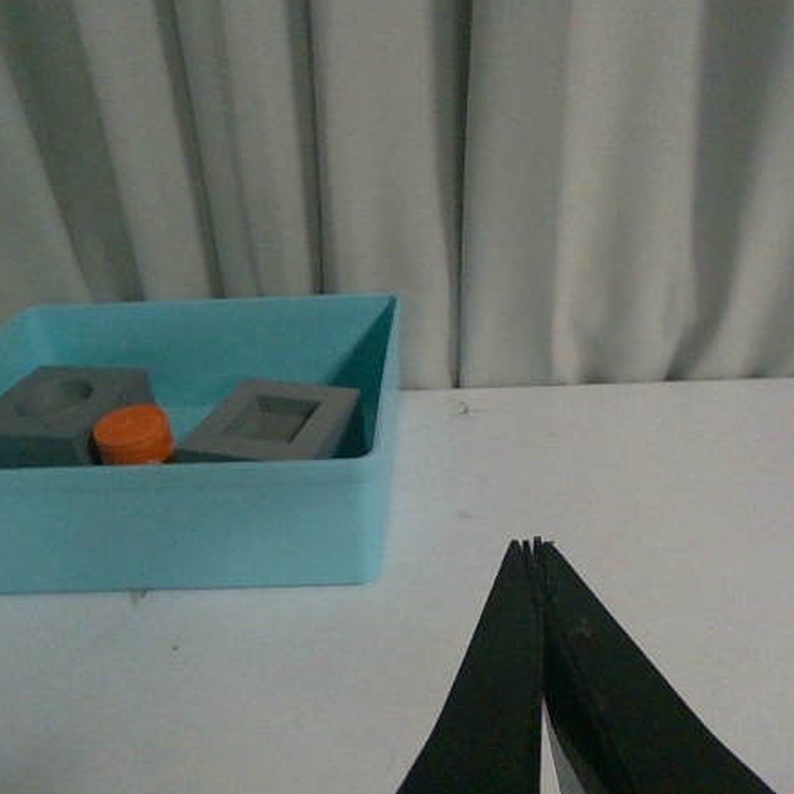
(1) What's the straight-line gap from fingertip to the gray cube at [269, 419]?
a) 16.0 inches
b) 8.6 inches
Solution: a)
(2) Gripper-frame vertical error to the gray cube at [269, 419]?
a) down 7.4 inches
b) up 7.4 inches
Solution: a)
